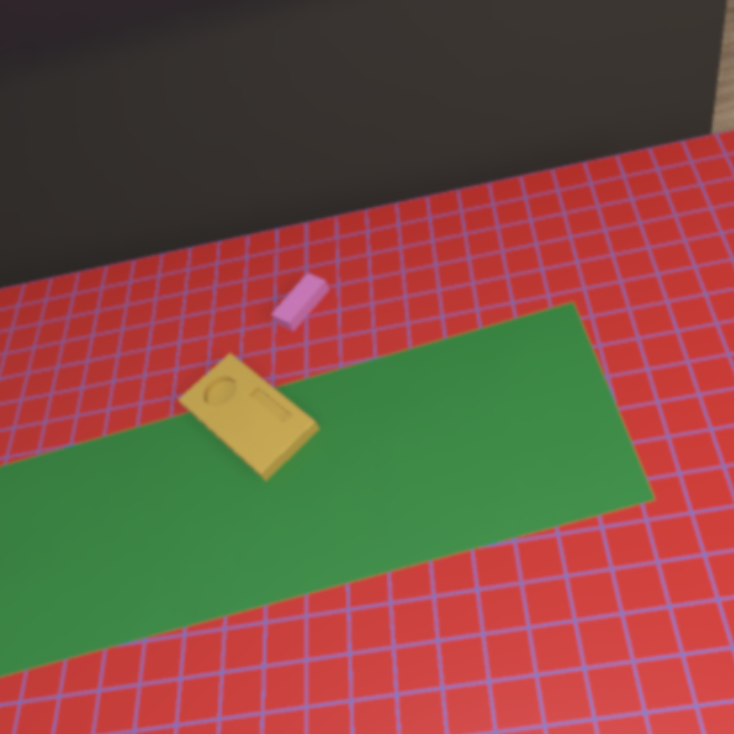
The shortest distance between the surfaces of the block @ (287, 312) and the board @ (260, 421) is 2.2 inches.
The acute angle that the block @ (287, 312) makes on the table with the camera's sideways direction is 53 degrees.
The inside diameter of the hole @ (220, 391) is 1.3 inches.
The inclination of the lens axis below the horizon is 52 degrees.
